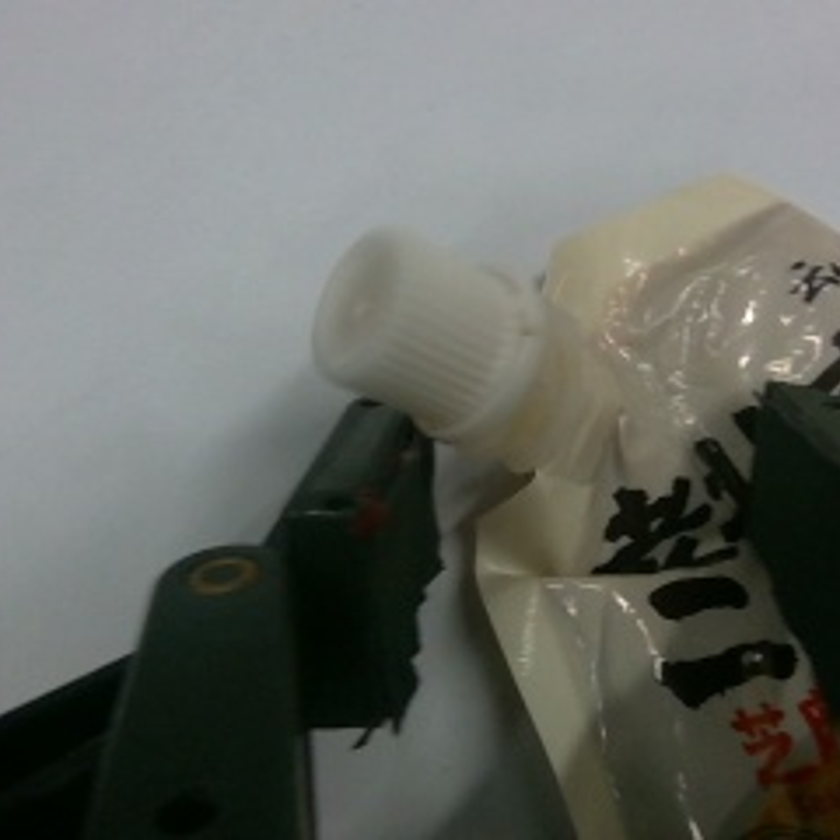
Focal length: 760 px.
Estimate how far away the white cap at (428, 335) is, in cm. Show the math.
Real span: about 1.7 cm
Endpoints: (394, 403), (465, 262)
Apparent span = sqrt((465 - 394)^2 + (403 - 262)^2) = 158 px
Distance from the camera = focal length * real span / apparent span = 760 * 1.7 / 158 = 8.2 cm
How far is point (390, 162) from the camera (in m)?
0.134
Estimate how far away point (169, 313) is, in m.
0.122
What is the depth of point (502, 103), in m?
0.139
